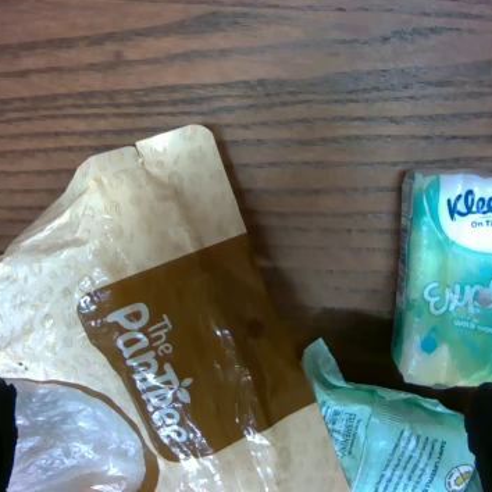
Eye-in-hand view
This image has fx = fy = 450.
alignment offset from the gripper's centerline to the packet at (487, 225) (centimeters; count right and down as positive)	(7.6, -1.5)
